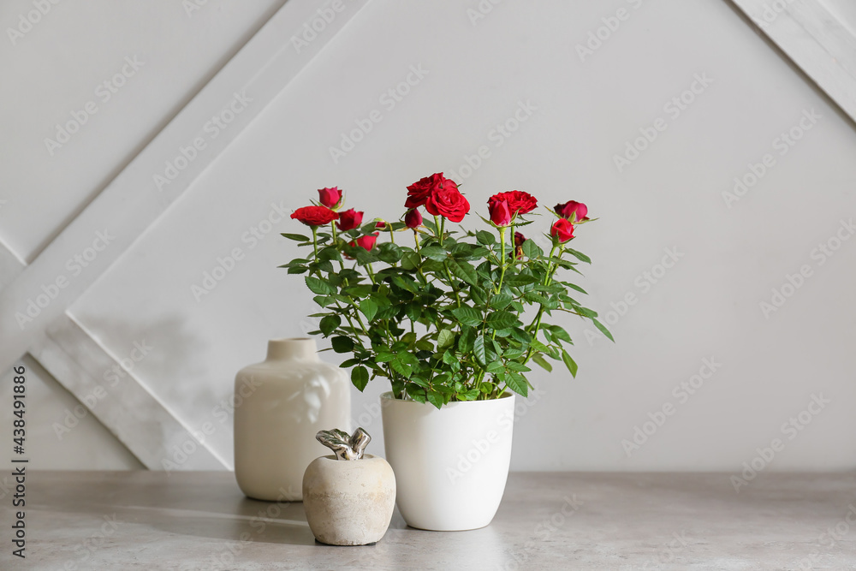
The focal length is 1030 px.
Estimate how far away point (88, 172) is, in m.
1.259
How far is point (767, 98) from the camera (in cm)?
125.0
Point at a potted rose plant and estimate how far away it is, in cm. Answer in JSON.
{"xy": [442, 330], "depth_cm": 97.6}
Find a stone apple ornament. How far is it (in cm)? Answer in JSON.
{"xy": [348, 491], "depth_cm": 94.7}
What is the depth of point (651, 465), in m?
1.264
